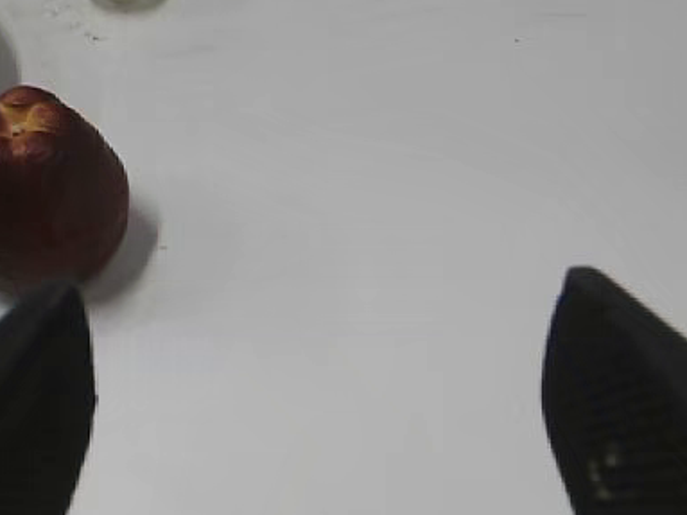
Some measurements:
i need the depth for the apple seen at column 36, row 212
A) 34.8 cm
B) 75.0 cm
A)

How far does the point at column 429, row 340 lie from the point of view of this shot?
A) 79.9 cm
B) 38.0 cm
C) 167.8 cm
B)

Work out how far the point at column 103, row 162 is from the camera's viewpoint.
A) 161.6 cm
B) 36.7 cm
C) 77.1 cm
B)

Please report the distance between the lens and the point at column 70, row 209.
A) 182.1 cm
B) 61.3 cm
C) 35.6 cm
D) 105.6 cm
C)

